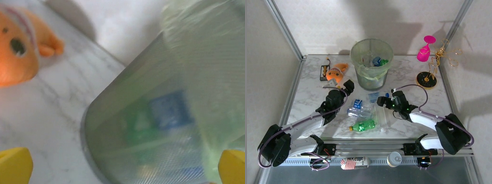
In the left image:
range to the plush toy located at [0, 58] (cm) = 21.1
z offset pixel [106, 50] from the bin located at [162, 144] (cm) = 32.9
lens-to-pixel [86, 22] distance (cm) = 49.7
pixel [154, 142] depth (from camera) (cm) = 22.6
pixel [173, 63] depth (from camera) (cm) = 19.4
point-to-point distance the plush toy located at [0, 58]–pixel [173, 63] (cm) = 19.2
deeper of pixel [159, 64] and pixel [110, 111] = pixel [110, 111]
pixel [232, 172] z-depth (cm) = 8.2
